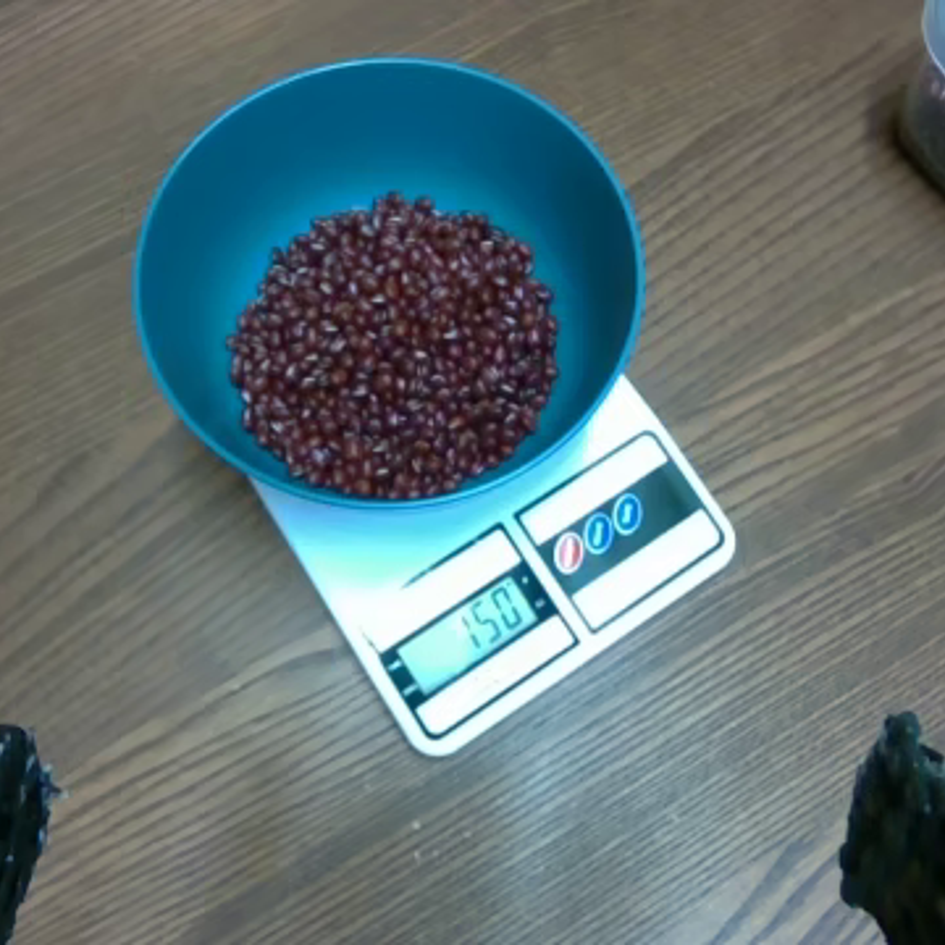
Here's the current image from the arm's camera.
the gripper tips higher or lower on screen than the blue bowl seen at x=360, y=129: lower
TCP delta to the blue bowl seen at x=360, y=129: 0.039 m to the left, 0.047 m up, 0.282 m forward
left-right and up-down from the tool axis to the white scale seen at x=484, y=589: 0.009 m to the right, 0.113 m down
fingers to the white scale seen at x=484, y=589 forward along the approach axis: 0.207 m
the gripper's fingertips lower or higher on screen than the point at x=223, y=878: higher
